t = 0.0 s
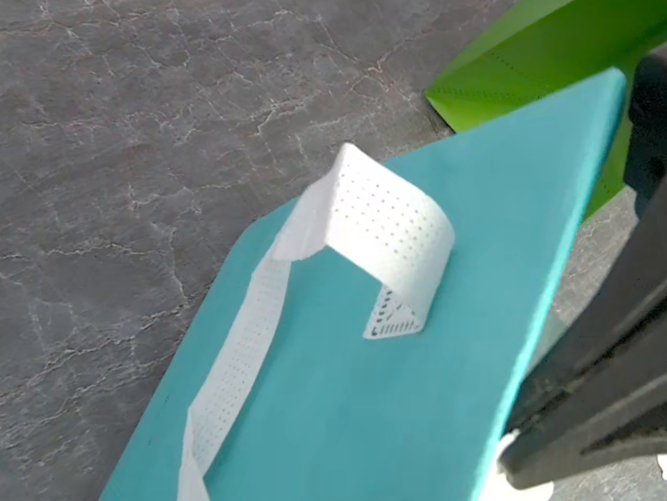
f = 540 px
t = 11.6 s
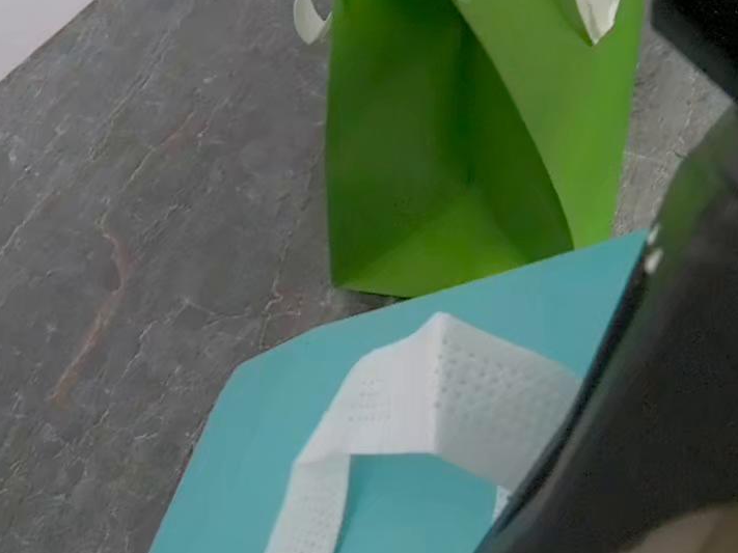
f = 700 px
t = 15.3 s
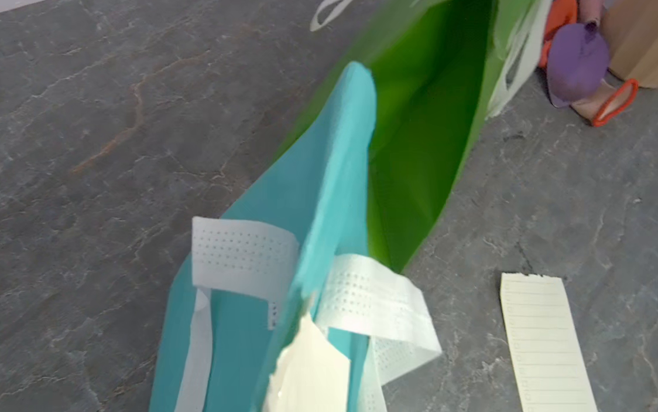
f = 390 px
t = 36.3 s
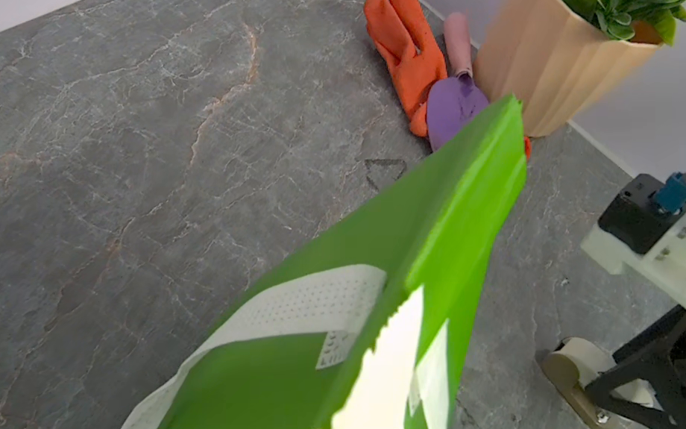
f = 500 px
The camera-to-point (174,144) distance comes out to 39.7 cm.
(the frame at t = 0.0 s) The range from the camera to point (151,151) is 33.0 cm.
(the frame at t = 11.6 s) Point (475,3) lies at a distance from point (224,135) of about 28.8 cm.
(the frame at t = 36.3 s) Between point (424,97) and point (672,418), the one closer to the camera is point (672,418).
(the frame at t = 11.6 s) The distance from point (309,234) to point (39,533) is 21.1 cm.
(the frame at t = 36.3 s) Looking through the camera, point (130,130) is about 38.8 cm away.
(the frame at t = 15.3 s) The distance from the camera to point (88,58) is 36.9 cm.
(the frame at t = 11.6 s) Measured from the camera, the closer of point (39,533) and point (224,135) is point (39,533).
